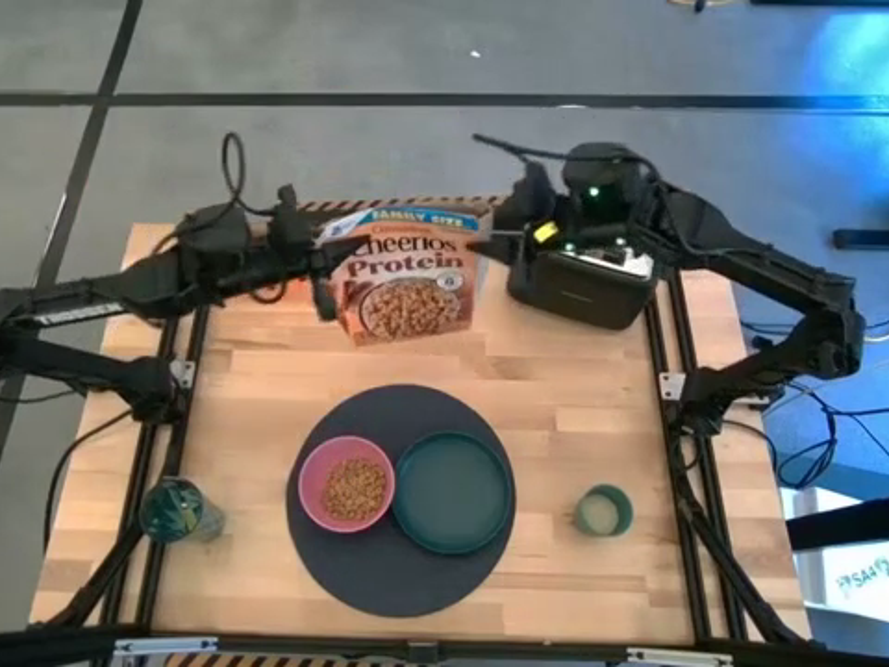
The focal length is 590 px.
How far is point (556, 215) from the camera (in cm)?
67.5
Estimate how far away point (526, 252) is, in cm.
70.8
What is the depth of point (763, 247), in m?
0.635
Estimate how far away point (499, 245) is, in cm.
72.3
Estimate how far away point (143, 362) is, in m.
0.915
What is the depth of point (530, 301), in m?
0.698
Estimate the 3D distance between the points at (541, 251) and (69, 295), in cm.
55.7
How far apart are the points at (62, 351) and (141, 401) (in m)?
0.148
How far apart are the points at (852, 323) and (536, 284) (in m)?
0.367
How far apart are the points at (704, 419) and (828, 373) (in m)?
0.250
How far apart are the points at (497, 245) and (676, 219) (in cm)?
20.4
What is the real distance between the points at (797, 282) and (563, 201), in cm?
26.1
